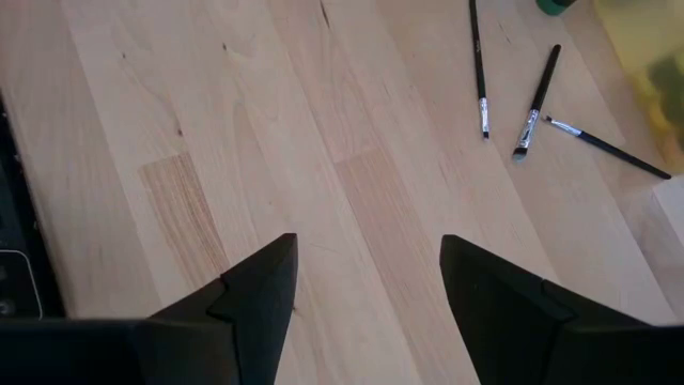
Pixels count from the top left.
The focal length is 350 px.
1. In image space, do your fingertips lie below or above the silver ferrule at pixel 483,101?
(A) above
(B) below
(B) below
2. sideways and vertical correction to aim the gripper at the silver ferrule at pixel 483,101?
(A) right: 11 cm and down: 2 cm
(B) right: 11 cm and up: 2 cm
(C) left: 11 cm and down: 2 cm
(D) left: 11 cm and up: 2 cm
(B) right: 11 cm and up: 2 cm
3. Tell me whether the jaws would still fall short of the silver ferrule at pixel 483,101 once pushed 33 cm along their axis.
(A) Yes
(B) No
(B) No
